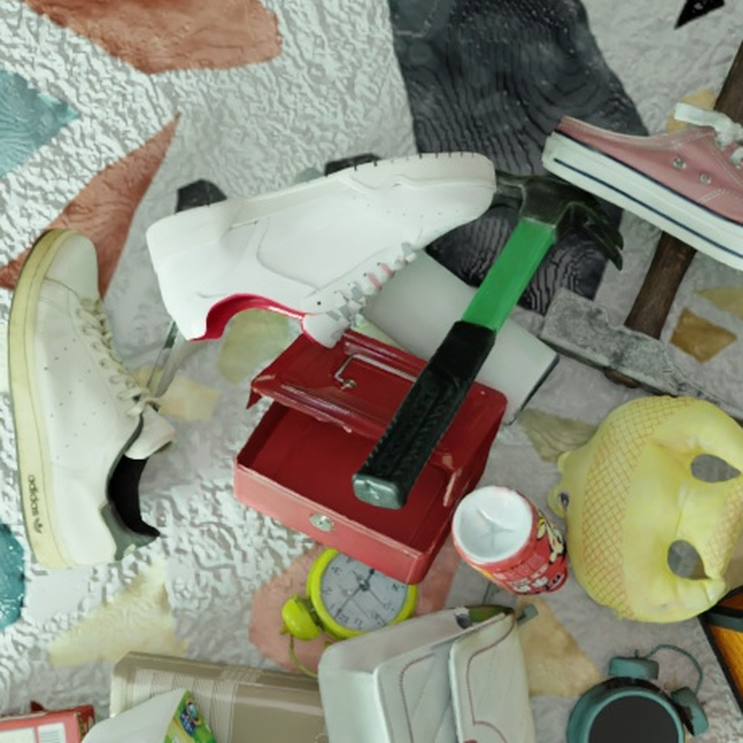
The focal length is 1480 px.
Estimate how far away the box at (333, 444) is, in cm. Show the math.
Edges: (250, 385), (479, 482)
Actual span across the line of sight ≈ 17.5 cm
Span in pixels = sqrt((479 - 250)^2 + (482 - 385)^2) = 249 px
Distance from the camera = focal length * actual span / span in pixels = 1480 * 17.5 / 249 = 104.0 cm
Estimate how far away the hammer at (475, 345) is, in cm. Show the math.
Edges: (561, 180), (400, 508)
Actual span across the line of sight ≈ 24.7 cm
Span in pixels = sqrt((561 - 400)^2 + (508 - 180)^2) = 365 px
Distance from the camera = focal length * actual span / span in pixels = 1480 * 24.7 / 365 = 100.2 cm
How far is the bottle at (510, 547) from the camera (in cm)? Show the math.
Edges: (458, 504), (566, 581)
Actual span across the line of sight ≈ 9.4 cm
Span in pixels = sqrt((566 - 458)^2 + (581 - 504)^2) = 133 px
Distance from the camera = focal length * actual span / span in pixels = 1480 * 9.4 / 133 = 104.6 cm
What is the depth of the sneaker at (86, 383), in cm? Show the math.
Edges: (66, 229), (101, 564)
Actual span across the line of sight ≈ 23.9 cm
Span in pixels = sqrt((101 - 66)^2 + (564 - 229)^2) = 337 px
Distance from the camera = focal length * actual span / span in pixels = 1480 * 23.9 / 337 = 105.0 cm
